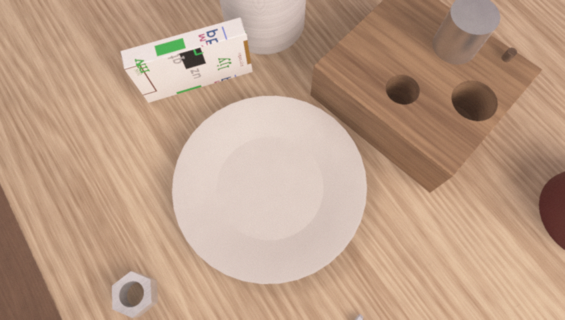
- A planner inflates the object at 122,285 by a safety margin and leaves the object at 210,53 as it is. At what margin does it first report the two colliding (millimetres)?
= 201
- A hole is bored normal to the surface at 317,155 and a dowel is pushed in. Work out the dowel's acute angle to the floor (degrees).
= 69
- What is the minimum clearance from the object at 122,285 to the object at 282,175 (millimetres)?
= 50
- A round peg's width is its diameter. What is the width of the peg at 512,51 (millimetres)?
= 10
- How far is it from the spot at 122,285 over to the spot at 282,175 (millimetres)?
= 200
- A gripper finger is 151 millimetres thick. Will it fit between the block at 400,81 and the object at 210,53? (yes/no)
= No.
